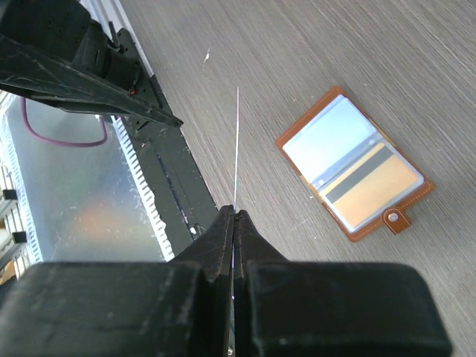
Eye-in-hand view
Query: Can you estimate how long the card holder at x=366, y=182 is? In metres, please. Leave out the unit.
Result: 0.170
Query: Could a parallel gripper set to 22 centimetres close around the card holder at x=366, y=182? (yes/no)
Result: Yes.
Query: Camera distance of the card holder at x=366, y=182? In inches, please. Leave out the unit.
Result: 12.6
